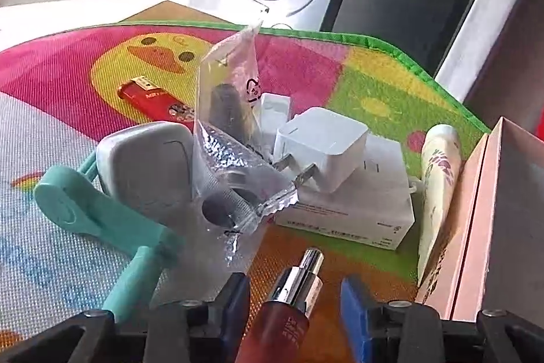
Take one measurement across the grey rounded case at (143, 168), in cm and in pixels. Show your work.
Physical size: about 4.0 cm
Endpoints: (143, 215), (144, 124)
Size in the image = sqrt((144 - 143)^2 + (215 - 124)^2) = 91 px
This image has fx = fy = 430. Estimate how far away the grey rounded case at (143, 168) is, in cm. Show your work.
Depth = focal length * physical size / size in the image = 430 * 4.0 / 91 = 18.9 cm
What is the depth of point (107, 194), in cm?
17.6
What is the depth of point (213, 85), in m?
0.200
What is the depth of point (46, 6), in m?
1.400
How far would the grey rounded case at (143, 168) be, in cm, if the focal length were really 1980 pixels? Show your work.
Depth = focal length * physical size / size in the image = 1980 * 4.0 / 91 = 87.0 cm
